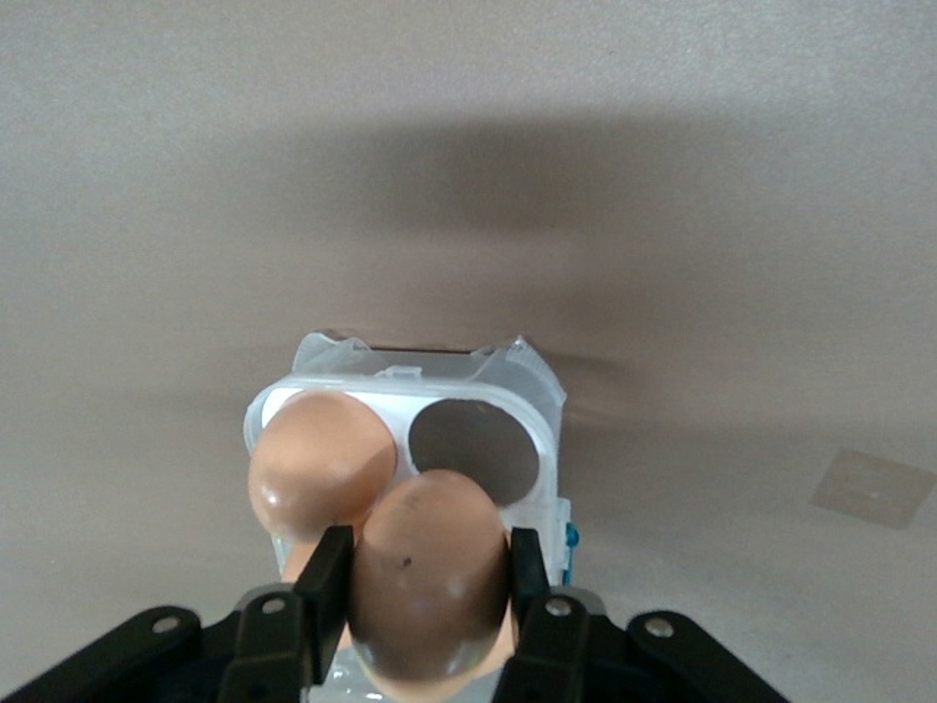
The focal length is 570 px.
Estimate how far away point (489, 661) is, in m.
0.160
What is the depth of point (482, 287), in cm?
18.3
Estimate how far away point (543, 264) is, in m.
0.175
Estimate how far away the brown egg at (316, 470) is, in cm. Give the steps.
True span ≈ 4.3 cm
Edge pixels: (274, 533), (362, 403)
Span in the image = √((362 - 274)² + (533 - 403)²) = 157 px
Depth = focal length · true span / span in the image = 570 · 4.3 / 157 = 15.6 cm
